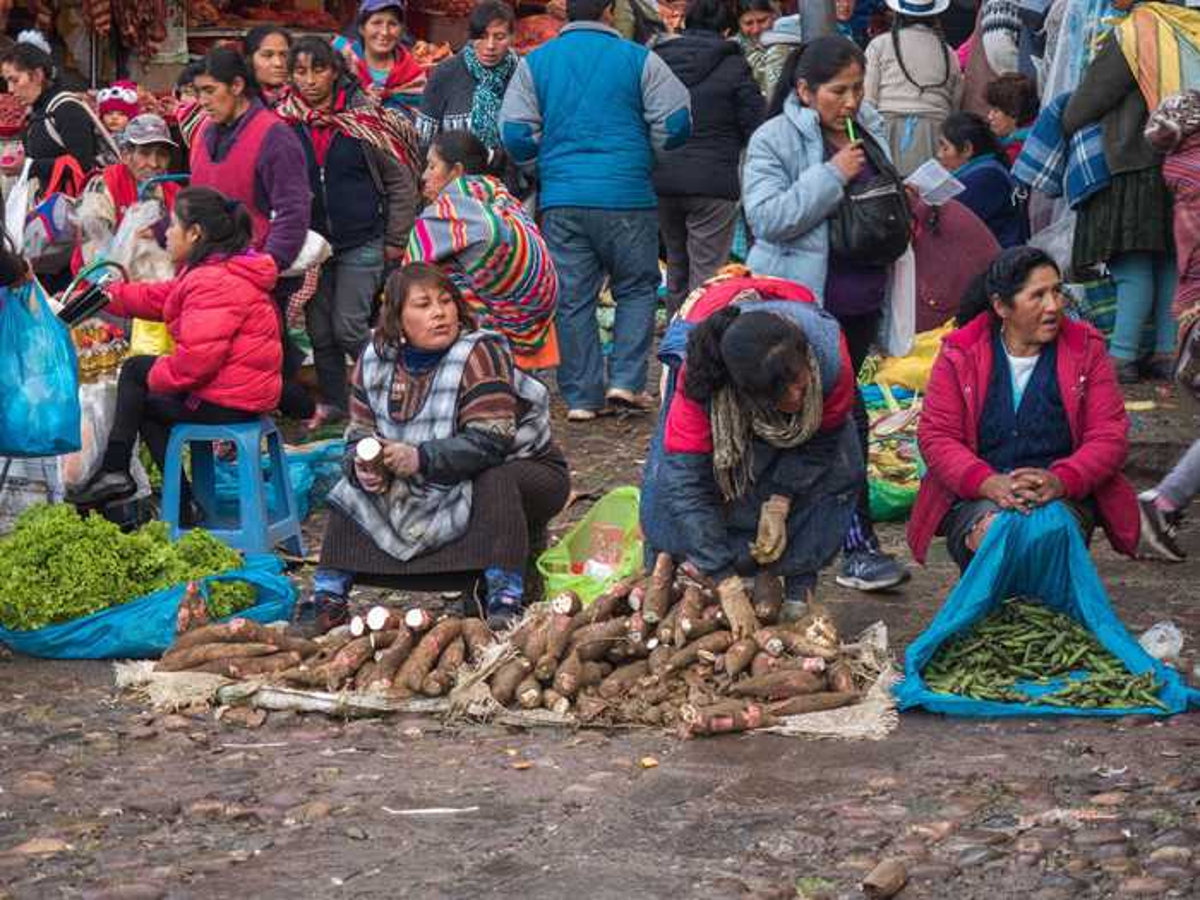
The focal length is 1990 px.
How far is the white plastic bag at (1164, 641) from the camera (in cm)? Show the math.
Endpoints: (1139, 641), (1184, 641)
Physical size: about 14.4 cm
Size in pixels = 1184 - 1139 = 45 px
Distance = focal length * physical size / size in pixels = 1990 * 14.4 / 45 = 636.8 cm
